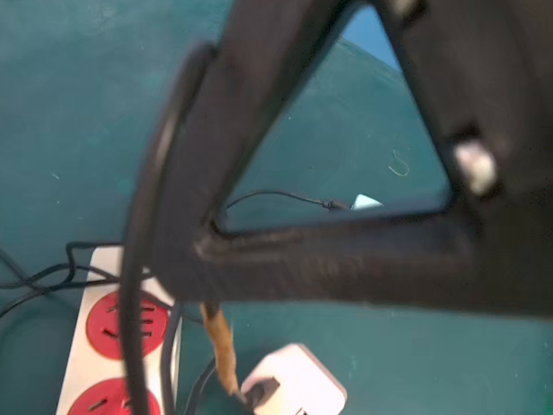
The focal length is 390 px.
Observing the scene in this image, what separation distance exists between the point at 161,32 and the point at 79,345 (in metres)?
0.286

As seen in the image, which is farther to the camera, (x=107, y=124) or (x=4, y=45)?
(x=4, y=45)

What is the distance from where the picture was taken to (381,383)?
218 mm

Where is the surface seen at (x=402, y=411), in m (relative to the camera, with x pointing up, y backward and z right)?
(-0.112, -0.209, 0.074)

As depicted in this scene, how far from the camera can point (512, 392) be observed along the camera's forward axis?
230 millimetres

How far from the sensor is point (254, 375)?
0.543 ft

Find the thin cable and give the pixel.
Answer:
(218,340)

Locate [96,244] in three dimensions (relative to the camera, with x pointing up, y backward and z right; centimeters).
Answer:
(-2.2, -23.5, -10.3)

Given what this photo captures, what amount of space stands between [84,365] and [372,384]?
0.151 metres

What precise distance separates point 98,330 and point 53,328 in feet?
0.127

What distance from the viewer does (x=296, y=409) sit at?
159 millimetres

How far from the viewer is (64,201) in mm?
253

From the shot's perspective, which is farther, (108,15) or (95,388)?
(108,15)

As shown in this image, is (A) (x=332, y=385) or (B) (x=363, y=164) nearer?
(A) (x=332, y=385)

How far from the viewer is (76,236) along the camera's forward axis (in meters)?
0.240

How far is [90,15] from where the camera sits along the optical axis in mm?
375

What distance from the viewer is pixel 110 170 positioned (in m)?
0.275

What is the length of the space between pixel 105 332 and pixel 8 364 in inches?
2.02
